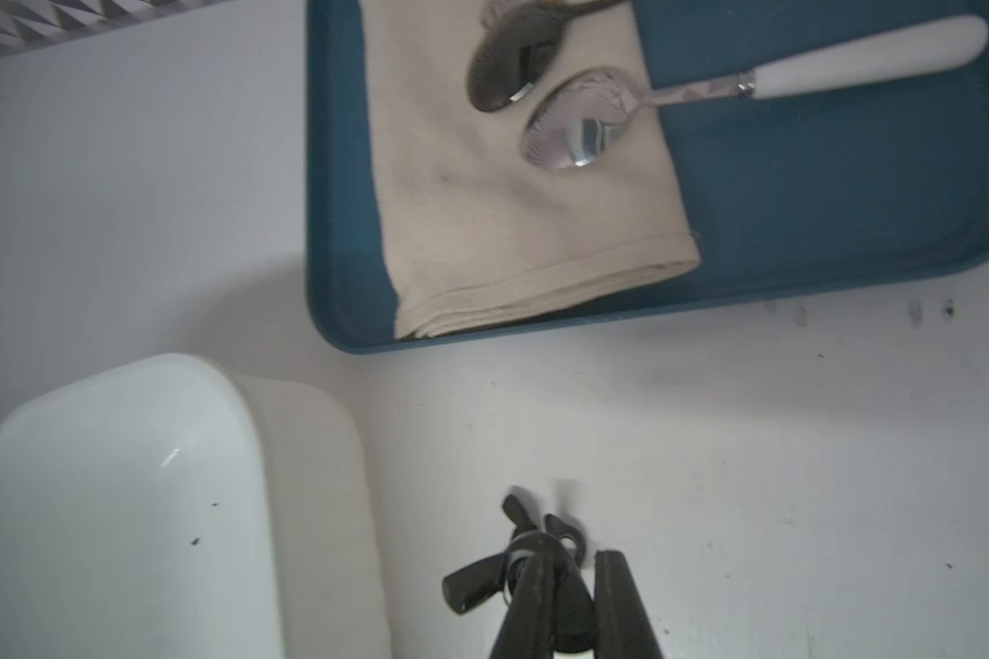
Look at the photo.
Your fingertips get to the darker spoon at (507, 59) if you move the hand 1 inch left, 4 inches up and 6 inches forward.
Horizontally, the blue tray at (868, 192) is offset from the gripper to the right.
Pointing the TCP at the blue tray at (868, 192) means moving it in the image up.
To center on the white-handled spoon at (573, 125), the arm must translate right.
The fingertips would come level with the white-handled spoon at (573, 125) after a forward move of 5 inches.
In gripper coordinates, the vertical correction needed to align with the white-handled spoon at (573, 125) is 4 inches up.
